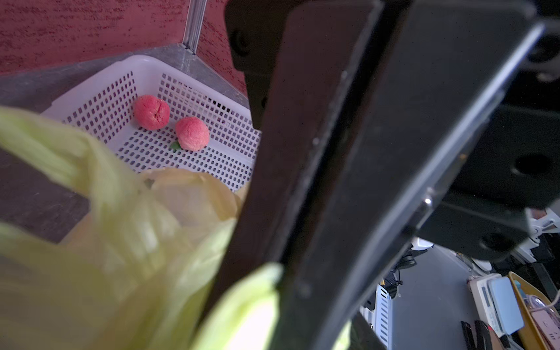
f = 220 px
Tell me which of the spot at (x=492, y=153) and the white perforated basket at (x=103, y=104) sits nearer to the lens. the spot at (x=492, y=153)
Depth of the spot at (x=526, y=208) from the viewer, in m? 0.064 m
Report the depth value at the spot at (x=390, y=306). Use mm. 506 mm
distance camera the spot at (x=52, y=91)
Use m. 0.411 m
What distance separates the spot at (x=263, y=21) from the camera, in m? 0.062 m
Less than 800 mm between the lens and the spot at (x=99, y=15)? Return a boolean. true
